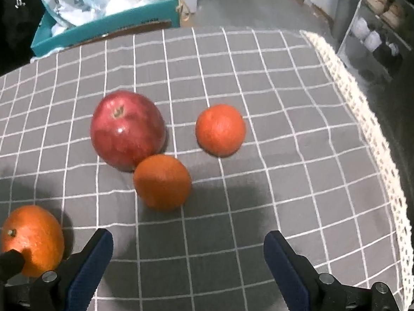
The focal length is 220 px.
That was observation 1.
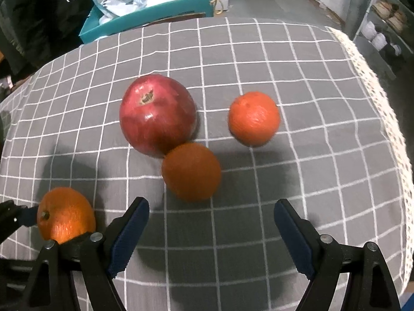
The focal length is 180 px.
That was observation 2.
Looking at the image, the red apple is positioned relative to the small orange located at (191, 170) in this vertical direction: up.
